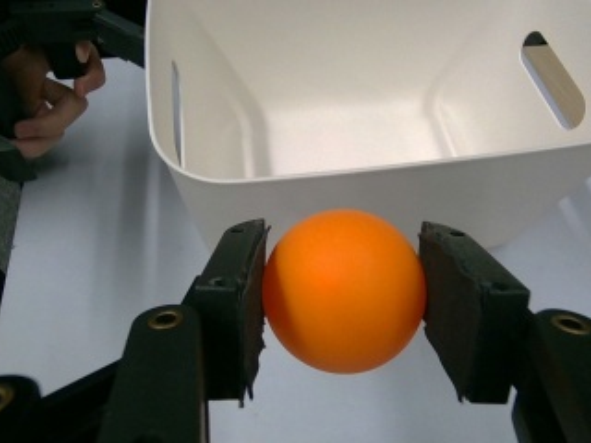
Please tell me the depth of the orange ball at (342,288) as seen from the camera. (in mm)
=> 71 mm.
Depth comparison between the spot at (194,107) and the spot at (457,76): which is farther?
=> The spot at (457,76).
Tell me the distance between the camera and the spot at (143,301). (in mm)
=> 295 mm.
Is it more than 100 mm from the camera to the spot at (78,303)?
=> Yes.
